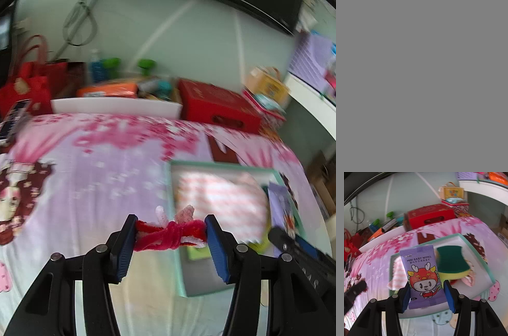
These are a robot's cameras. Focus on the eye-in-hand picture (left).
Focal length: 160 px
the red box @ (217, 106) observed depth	0.511 meters
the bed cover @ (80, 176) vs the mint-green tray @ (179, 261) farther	the bed cover
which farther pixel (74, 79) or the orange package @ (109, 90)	pixel (74, 79)
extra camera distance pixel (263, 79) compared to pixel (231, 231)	0.357 meters
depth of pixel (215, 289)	0.174 meters
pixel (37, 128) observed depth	0.318 meters
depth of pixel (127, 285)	0.163 meters
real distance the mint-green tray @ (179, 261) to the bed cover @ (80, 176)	0.221 meters
